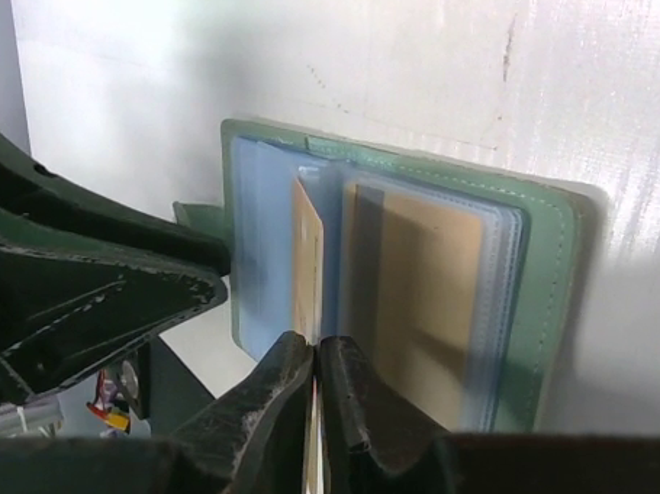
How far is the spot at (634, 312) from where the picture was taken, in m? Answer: 0.119 meters or so.
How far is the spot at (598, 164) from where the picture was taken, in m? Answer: 0.121 meters or so.
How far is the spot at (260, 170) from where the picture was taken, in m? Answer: 0.211 meters or so.
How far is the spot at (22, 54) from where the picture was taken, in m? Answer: 0.556 meters or so.
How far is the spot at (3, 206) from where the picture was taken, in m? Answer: 0.214 meters or so.
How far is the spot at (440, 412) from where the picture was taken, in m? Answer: 0.163 meters or so.
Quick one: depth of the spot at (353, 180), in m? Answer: It's 0.178 meters away.
